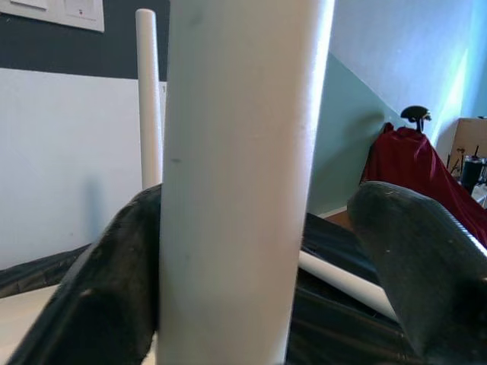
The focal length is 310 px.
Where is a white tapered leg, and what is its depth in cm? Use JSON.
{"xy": [247, 58], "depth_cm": 5.9}
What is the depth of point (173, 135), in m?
0.067
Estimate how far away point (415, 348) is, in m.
0.069
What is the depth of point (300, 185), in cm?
6.9
